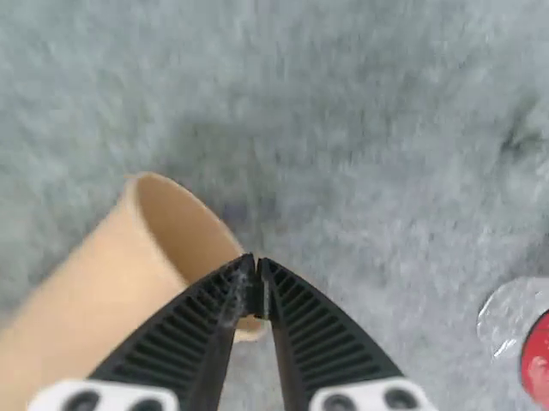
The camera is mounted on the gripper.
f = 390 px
Query: I'd like the distance from the camera to the surface at 62,64.
Result: Roughly 0.160 m.
Query: Compute the depth of the surface at 51,133 in camera coordinates.
Result: Roughly 0.163 m.
Query: Say the depth of the surface at 359,143.
Result: Roughly 0.190 m.
Query: depth check: the surface at 469,387 beyond the surface at 201,353? Write 1 for yes and 0 for no.
Result: 1
Query: If you measured from the camera, would the surface at 380,116 or the surface at 56,165 be closer?
Result: The surface at 56,165.
Query: What's the length of the vector from the surface at 469,387 to the surface at 62,64?
Result: Roughly 0.272 m.
